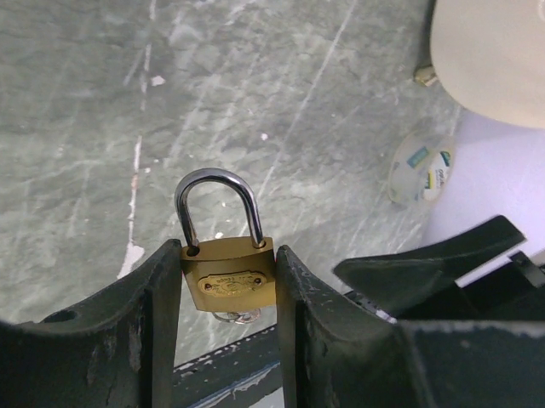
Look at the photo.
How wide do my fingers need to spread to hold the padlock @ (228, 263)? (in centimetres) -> 3.2 centimetres
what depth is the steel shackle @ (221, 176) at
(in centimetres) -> 13.1 centimetres
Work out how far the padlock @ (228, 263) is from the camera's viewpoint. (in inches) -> 5.6 inches
